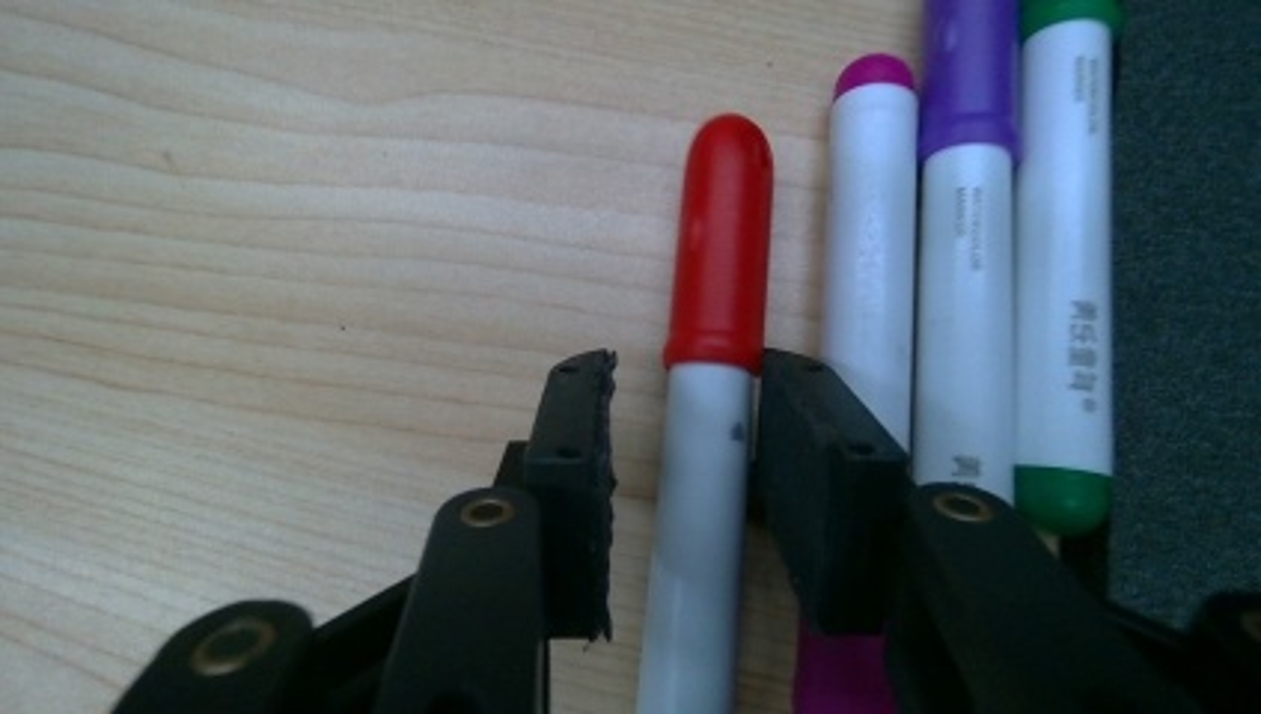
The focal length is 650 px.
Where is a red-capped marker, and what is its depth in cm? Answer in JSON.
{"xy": [712, 370], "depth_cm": 8.9}
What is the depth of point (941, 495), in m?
0.07
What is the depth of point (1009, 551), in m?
0.06
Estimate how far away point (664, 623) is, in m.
0.08
